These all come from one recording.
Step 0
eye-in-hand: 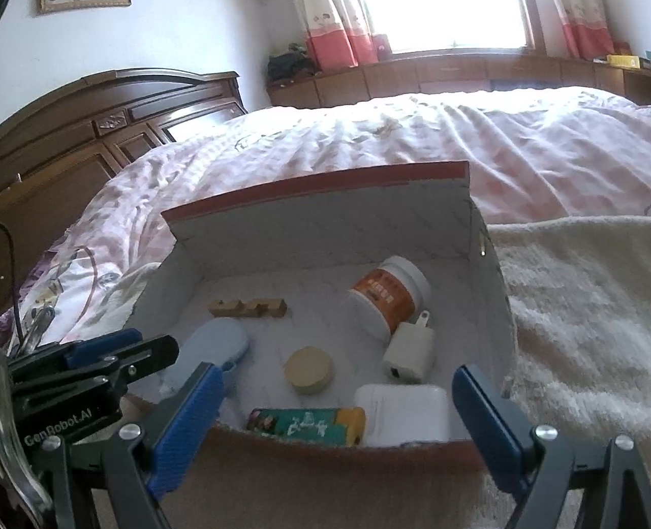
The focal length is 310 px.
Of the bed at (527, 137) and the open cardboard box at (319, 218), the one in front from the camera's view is the open cardboard box.
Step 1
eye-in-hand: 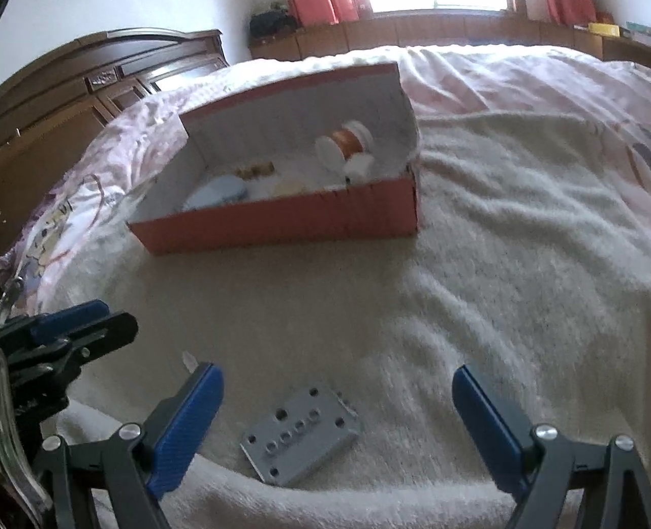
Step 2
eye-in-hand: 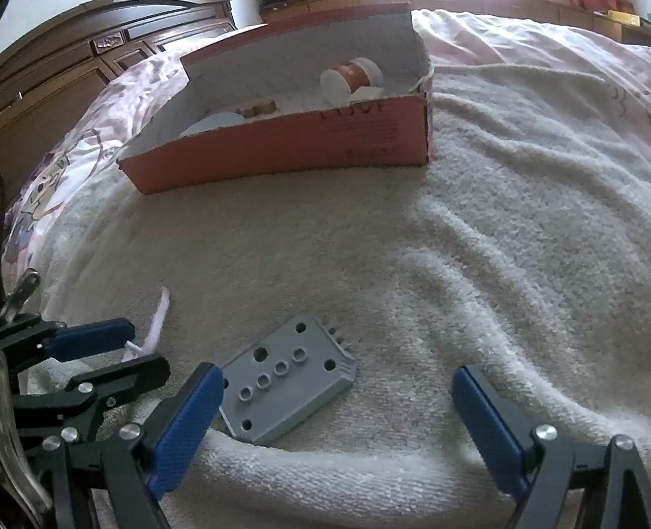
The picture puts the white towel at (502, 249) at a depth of 14.2 cm.
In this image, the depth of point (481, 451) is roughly 7.4 cm.
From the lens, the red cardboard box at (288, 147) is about 20.2 cm away.
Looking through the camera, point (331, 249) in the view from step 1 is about 23.7 cm away.
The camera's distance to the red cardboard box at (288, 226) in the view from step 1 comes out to 23.6 cm.
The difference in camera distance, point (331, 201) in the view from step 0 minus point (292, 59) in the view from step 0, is -184.5 cm.
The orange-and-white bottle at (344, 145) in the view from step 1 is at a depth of 26.8 cm.
